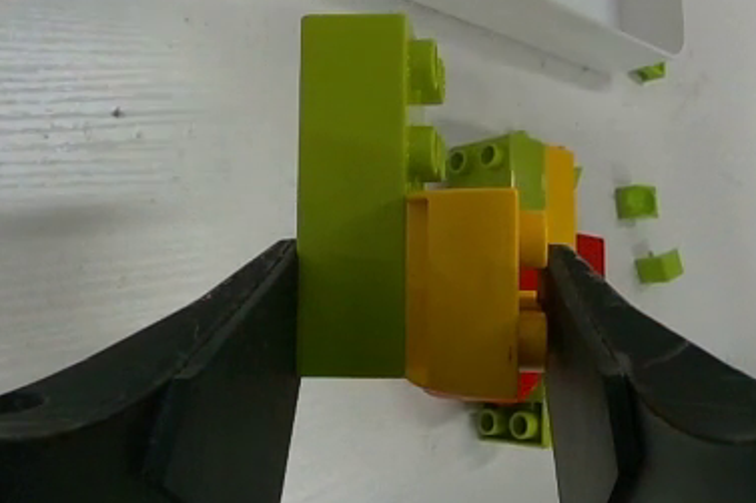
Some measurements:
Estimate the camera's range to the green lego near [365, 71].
around 13.8 cm
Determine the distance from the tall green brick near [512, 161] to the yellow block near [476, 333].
around 16.8 cm
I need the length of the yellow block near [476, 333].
around 3.3 cm
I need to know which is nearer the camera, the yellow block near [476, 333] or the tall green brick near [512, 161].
the yellow block
